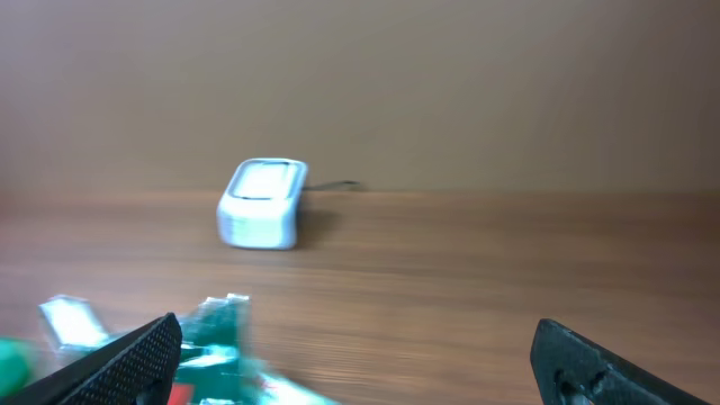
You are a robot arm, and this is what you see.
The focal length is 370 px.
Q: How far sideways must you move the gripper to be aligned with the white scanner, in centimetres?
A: left by 13.1
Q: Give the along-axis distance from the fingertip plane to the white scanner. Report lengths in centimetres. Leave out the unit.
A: 37.7
